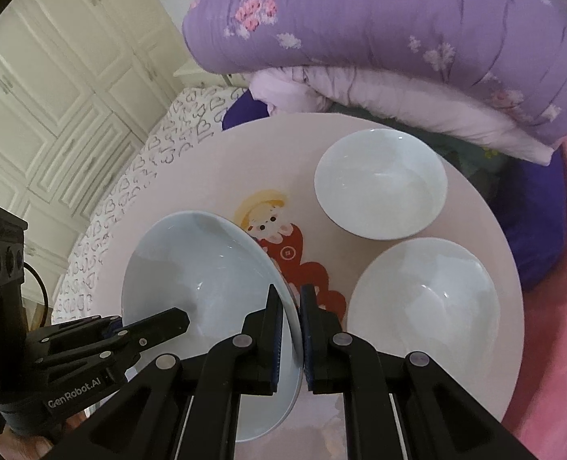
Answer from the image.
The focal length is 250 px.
[request] please estimate depth for the spot at column 319, row 92
Answer in millimeters. Roughly is fine. Digits only.
[reply] 554
[request] Okay, the spot at column 187, row 85 versus the spot at column 211, row 336: which one's closer to the camera?
[reply] spot at column 211, row 336
[request] What's the camera depth reading for the spot at column 211, row 247, in millimeters? Roughly is fine. Digits only.
[reply] 140
[request] Is the separation between the spot at column 143, row 205 and the camera under 500 millimeters?
[reply] yes
[request] Please report the distance between the lens and the spot at column 464, row 301. Answer in millimeters. Roughly is fine. Digits only.
[reply] 149
[request] What's the 3D distance the spot at column 187, row 85 to the spot at column 143, row 205, in millimeters? Roughly is fine. Digits only.
[reply] 1412
[request] What depth would a depth sensor at the camera report for the spot at column 86, row 233, in millimeters? Roughly is fine. Digits only.
[reply] 1176
